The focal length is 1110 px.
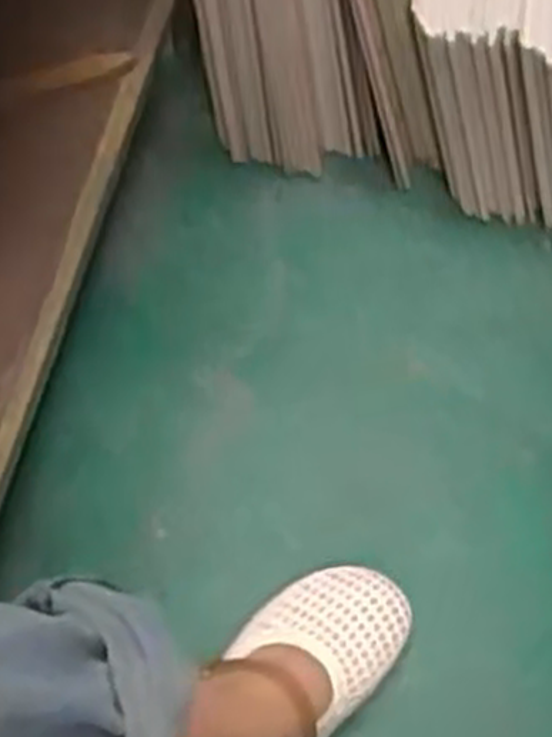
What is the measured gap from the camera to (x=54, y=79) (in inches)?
33.49

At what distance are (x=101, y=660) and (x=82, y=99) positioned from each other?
0.454 m

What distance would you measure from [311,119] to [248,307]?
0.594 ft

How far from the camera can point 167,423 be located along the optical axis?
36.14 inches

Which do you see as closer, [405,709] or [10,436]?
[10,436]

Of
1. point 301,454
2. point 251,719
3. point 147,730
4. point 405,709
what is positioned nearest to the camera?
point 147,730

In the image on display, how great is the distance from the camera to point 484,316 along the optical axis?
96.7 cm

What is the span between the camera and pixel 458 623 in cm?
85.2

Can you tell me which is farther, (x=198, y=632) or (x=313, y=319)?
(x=313, y=319)

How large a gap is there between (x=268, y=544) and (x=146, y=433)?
13.3 cm

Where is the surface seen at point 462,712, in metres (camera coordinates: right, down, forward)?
(0.133, 0.241, 0.824)

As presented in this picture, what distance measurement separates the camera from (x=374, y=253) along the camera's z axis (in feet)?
3.242

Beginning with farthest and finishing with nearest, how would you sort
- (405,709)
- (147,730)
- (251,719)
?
(405,709) > (251,719) > (147,730)

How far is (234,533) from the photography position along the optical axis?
0.881m

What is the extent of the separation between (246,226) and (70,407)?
0.741ft

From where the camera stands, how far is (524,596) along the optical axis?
0.855 m

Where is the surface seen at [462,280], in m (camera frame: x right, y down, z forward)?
(0.166, -0.078, 0.981)

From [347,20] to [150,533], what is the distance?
1.424 feet

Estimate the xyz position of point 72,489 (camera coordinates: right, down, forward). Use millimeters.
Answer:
(-156, 91, 879)

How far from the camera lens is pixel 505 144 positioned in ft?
3.051

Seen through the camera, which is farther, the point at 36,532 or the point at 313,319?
the point at 313,319

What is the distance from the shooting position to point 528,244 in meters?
0.999

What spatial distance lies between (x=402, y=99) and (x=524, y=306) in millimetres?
210
